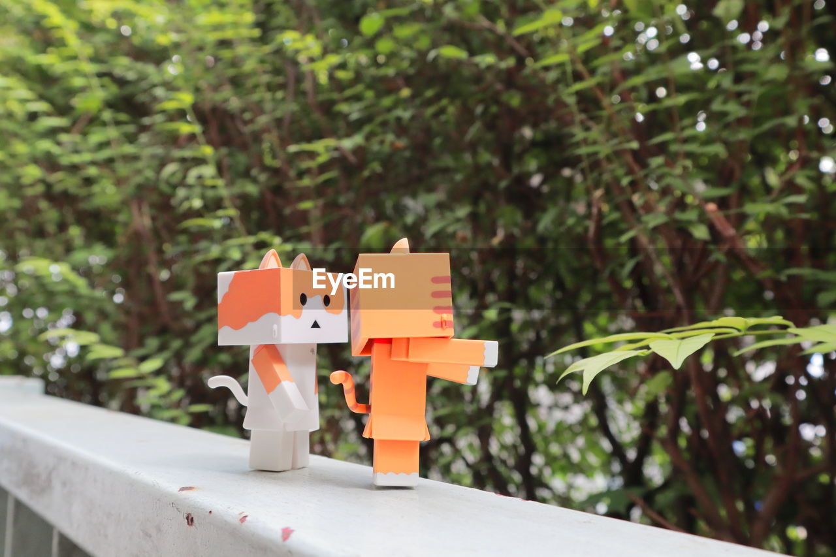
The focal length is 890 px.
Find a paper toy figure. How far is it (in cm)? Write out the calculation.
Location: (406, 354)
Edge pixels: (396, 484), (406, 240)
Apparent span = sqrt((406 - 396)**2 + (484 - 240)**2) = 244 px
True span ~ 5.1 cm
Depth = focal length * true span / apparent span = 890 * 5.1 / 244 = 18.6 cm
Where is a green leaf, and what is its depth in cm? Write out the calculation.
Location: (612, 339)
Edge pixels: (546, 356), (668, 334)
Apparent span = sqrt((668 - 546)**2 + (356 - 334)**2) = 124 px
True span ~ 2.3 cm
Depth = focal length * true span / apparent span = 890 * 2.3 / 124 = 16.5 cm
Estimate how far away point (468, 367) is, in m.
0.18
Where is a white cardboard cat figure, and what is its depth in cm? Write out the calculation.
Location: (278, 353)
Edge pixels: (273, 251), (280, 470)
Apparent span = sqrt((280 - 273)**2 + (470 - 251)**2) = 219 px
True span ~ 4.8 cm
Depth = focal length * true span / apparent span = 890 * 4.8 / 219 = 19.5 cm
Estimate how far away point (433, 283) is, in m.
0.18
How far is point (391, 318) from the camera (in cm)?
18.1
